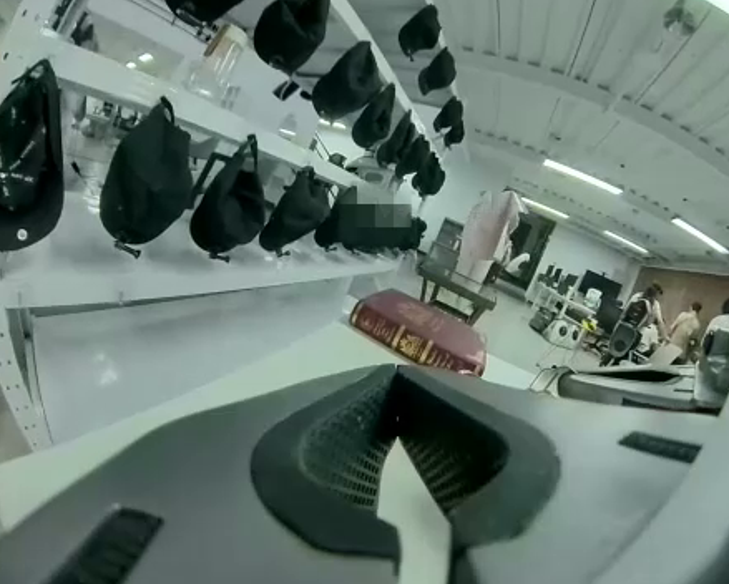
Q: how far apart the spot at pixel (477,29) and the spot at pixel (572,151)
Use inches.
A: 93.4
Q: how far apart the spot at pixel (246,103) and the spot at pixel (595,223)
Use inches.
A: 261.4
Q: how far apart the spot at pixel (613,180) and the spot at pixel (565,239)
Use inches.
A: 59.0
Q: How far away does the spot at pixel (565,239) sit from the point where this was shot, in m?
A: 3.862
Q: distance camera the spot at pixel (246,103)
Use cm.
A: 339.0
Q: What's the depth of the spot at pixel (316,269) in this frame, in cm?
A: 96.4
